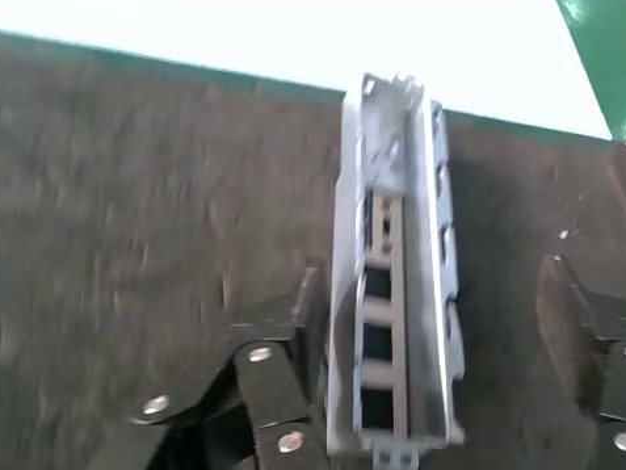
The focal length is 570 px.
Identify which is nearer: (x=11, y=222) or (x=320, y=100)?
(x=11, y=222)

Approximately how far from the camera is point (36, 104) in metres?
0.164

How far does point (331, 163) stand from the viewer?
0.631 feet

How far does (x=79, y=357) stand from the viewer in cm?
14.0

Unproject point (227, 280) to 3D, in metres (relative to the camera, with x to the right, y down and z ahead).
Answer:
(-0.023, 0.013, 0.162)

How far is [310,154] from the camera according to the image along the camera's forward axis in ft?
0.624

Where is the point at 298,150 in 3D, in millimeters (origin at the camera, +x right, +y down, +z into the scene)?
(-4, -27, 189)

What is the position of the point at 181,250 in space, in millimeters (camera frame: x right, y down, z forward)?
(-34, 4, 161)

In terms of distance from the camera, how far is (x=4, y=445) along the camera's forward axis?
12.8 cm

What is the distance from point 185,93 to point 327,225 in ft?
0.189

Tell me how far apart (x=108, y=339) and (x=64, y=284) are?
17 mm

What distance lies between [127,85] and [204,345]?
7.9cm

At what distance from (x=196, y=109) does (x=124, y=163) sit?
29 mm

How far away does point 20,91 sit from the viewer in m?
0.164

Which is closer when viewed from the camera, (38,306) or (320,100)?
(38,306)

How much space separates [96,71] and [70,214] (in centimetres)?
4.6

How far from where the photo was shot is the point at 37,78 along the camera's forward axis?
0.167 metres

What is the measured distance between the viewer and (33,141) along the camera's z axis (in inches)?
6.26

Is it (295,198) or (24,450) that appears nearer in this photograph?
(24,450)

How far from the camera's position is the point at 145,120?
0.173m
